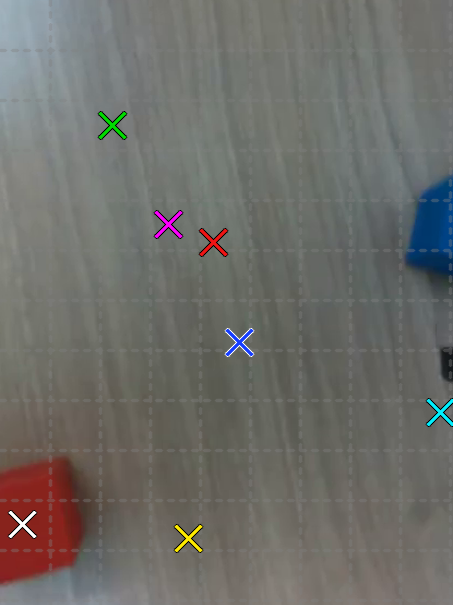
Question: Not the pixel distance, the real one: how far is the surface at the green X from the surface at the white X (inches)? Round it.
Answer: Approximately 5 inches.

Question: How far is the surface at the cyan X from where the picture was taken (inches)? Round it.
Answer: Depth: 9 inches.

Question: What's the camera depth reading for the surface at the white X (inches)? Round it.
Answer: Depth: 7 inches.

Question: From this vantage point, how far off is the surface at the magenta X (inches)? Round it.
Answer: About 8 inches.

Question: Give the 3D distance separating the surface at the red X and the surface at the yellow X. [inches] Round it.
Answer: Somewhere around 4 inches.

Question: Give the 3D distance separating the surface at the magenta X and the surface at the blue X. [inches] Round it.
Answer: Straight line: 2 inches.

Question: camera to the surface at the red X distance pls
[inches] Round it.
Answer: Estimated at 8 inches.

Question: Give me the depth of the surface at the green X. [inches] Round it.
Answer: Its depth is about 8 inches.

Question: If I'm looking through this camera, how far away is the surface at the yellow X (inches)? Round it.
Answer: 8 inches.

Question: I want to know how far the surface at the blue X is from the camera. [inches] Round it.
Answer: The depth is 8 inches.

